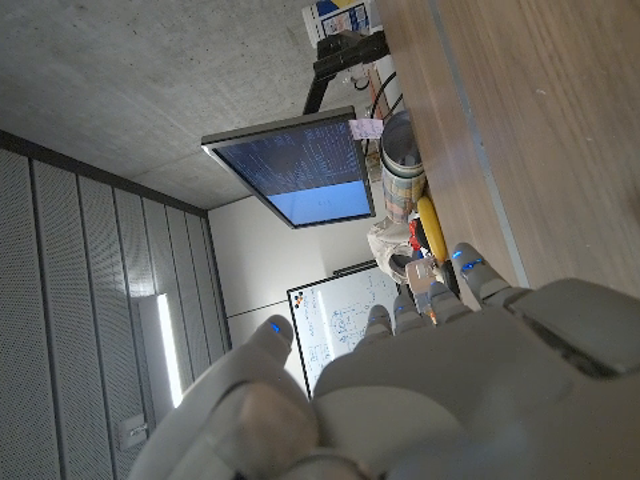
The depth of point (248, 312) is 2.46 meters.
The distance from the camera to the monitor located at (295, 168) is 0.85 meters.
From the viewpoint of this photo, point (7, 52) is 1.10 meters away.
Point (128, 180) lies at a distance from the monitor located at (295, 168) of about 1.58 meters.
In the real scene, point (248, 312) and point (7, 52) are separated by 1.81 meters, point to point.
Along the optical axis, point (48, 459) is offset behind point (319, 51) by 0.43 meters.
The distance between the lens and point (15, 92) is 1.25 meters.
